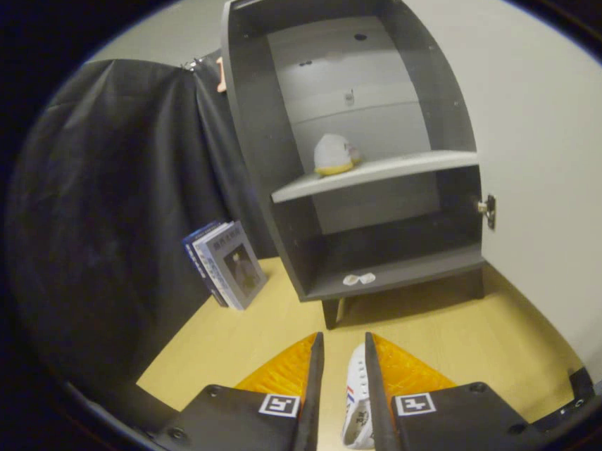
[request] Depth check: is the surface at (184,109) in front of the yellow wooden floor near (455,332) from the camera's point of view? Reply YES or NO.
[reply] NO.
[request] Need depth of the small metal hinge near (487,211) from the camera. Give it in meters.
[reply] In this image, the depth of the small metal hinge near (487,211) is roughly 0.272 meters.
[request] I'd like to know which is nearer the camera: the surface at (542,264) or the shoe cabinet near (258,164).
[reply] Between the shoe cabinet near (258,164) and the surface at (542,264), the nearer to the camera turns out to be the surface at (542,264).
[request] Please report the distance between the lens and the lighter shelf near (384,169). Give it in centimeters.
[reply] The lighter shelf near (384,169) has a depth from the camera of 30.2 centimeters.
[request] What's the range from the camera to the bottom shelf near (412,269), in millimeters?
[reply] Relative to the camera, the bottom shelf near (412,269) sits at a depth of 356 millimeters.
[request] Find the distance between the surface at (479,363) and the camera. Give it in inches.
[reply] From where the picture was taken, the surface at (479,363) is about 8.7 inches away.
